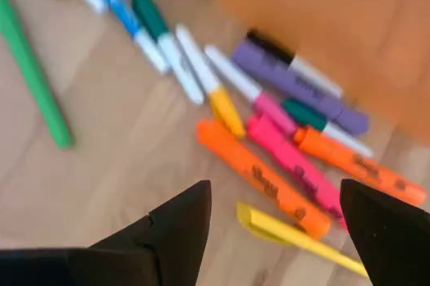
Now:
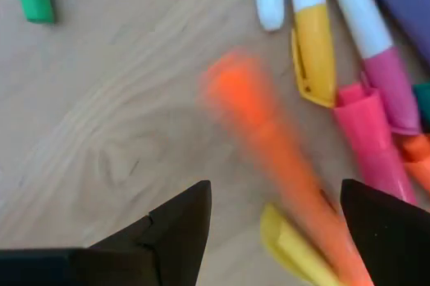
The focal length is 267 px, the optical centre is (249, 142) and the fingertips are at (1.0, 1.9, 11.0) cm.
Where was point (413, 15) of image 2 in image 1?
[265, 75]
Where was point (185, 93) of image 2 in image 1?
[164, 155]
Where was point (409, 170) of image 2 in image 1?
[301, 149]
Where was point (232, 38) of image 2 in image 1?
[181, 116]
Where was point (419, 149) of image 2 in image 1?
[300, 136]
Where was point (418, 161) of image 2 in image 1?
[301, 142]
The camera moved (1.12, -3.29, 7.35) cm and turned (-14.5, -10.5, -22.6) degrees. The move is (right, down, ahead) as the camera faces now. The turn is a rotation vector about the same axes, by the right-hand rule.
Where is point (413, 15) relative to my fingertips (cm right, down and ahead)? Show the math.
In image 1: (265, 75)
Lens distortion: small
Without the rotation = (265, 75) rotated by (14.5, 10.5, 22.6) degrees = (361, 18)
Disparity in x = 361 - 413 = -52 px
Pixels from centre = 361 - 249 = 112 px
Depth = (focal length * move right - pixels from centre * move ahead) / disparity = (267 * 1.12 - 112 * 7.35) / (-52) = (299.04 - 823.2) / (-52) = -524.16 / (-52) = 10.1 cm
Right of the camera = (x - centre x) * depth / focal length = (413 - 249) * 10.1 / 267 = 6.2 cm
Down from the camera = (y - centre y) * depth / focal length = (15 - 142) * 10.1 / 267 = -4.8 cm
From the fingertips = (right, down, depth) - fingertips = (6.2, -4.8, 10.1) - (1.0, 1.9, 11.0) = (5.2, -6.7, -0.9) cm
Between the fingers? no
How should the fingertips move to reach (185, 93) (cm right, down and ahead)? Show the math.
In image 1: (164, 155)
Lens distortion: small
Without the rotation = (164, 155) rotated by (14.5, 10.5, 22.6) degrees = (227, 65)
Disparity in x = 227 - 185 = 42 px
Pixels from centre = 227 - 249 = -22 px
Depth = (focal length * move right - pixels from centre * move ahead) / disparity = (267 * 1.12 - (-22) * 7.35) / 42 = (299.04 - (-161.7)) / 42 = 460.74 / 42 = 11.0 cm
Right of the camera = (x - centre x) * depth / focal length = (185 - 249) * 11.0 / 267 = -2.6 cm
Down from the camera = (y - centre y) * depth / focal length = (93 - 142) * 11.0 / 267 = -2.0 cm
From the fingertips = (right, down, depth) - fingertips = (-2.6, -2.0, 11.0) - (1.0, 1.9, 11.0) = (-3.6, -3.9, 0.0) cm
Between the fingers? no
